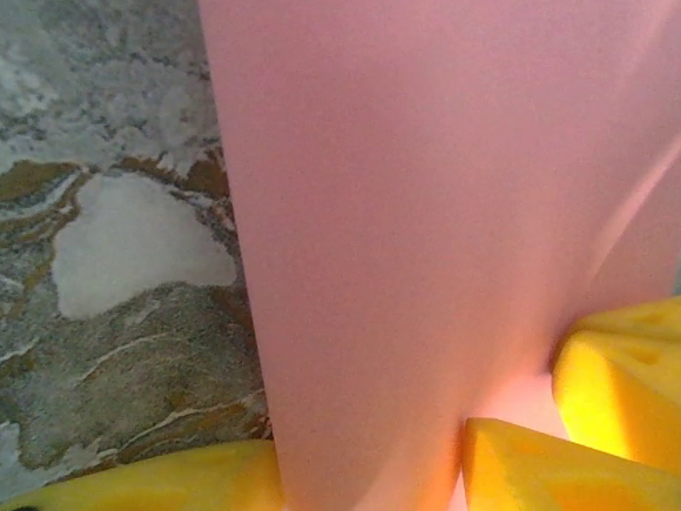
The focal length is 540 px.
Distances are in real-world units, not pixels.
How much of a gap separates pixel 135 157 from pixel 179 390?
34 mm

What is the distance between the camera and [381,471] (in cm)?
9.3

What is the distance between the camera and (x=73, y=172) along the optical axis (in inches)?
2.36

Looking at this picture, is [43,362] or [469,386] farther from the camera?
[469,386]

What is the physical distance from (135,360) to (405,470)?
0.05 m

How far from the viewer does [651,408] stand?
81 mm

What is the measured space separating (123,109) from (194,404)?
0.04m

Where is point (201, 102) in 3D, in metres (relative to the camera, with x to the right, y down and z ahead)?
(-0.016, -0.018, 0.062)

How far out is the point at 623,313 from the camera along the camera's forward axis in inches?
4.06

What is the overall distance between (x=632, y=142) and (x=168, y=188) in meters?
0.07

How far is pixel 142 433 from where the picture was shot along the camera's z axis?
78mm

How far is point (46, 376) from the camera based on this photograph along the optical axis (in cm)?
6.9

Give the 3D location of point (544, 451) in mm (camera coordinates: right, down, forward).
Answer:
(29, 28, 76)

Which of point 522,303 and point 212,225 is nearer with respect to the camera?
point 212,225

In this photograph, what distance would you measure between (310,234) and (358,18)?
27mm

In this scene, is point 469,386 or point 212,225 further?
point 469,386

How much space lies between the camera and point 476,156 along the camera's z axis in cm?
7.6

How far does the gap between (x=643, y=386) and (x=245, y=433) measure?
2.46 inches

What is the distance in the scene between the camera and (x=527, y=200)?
0.276ft

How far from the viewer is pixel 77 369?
7.0cm

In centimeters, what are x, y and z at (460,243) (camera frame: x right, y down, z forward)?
(1.8, -0.2, 8.2)
